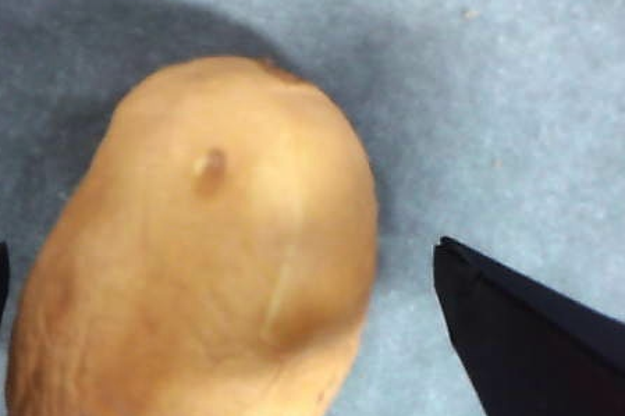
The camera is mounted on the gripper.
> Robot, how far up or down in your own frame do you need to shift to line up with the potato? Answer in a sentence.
The up/down offset of the potato from the tool axis, in the gripper frame, is 2.0 centimeters up.
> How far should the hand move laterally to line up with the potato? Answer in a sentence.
The lateral shift required before the jaws line up with the potato is 0.3 centimeters left.
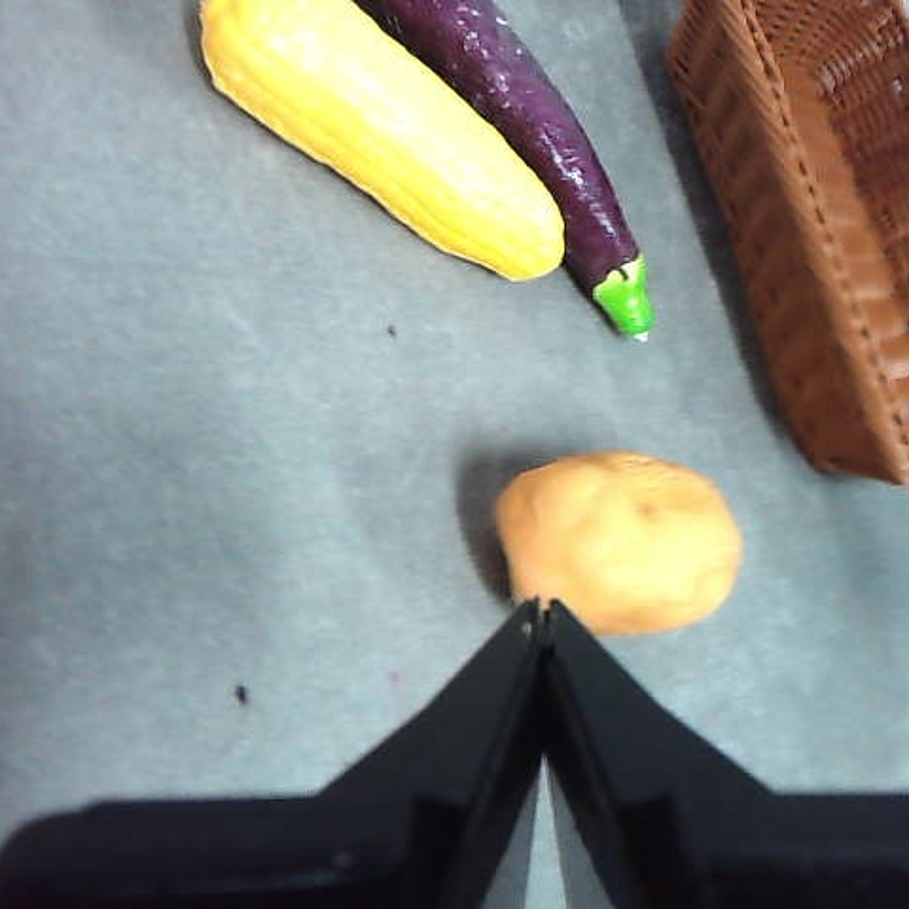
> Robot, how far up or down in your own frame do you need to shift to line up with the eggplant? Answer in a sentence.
The up/down offset of the eggplant from the tool axis, in the gripper frame, is 7.3 centimeters up.
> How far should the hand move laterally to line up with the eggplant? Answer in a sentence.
The lateral shift required before the jaws line up with the eggplant is 0.6 centimeters left.
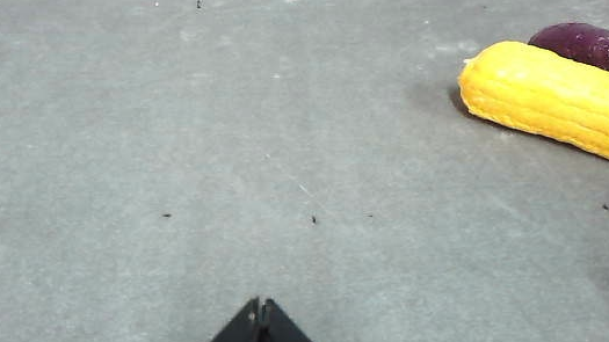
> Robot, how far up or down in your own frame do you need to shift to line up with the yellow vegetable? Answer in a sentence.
The up/down offset of the yellow vegetable from the tool axis, in the gripper frame, is 2.7 centimeters up.
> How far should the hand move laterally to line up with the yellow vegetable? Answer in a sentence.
The lateral shift required before the jaws line up with the yellow vegetable is 15.2 centimeters right.
